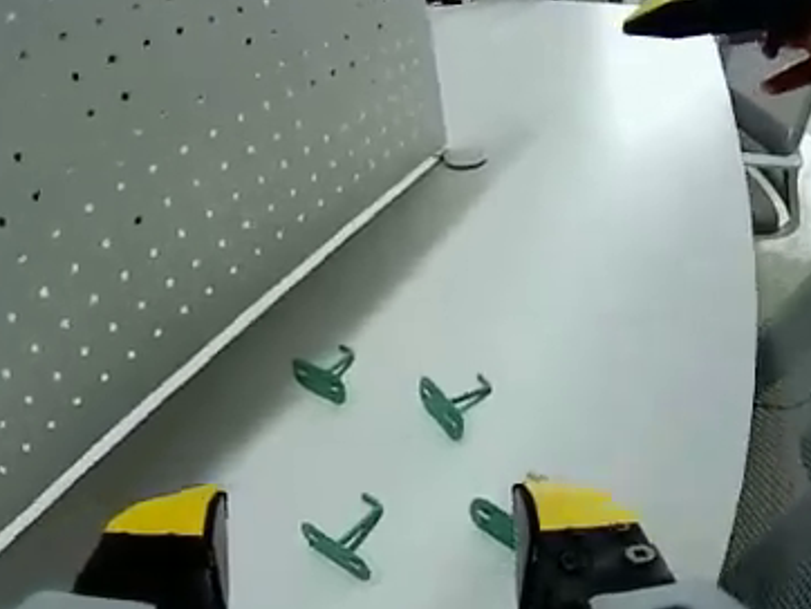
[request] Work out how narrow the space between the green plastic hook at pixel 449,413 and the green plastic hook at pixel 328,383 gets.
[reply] Roughly 4.8 centimetres
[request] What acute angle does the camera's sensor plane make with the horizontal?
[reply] Roughly 48°
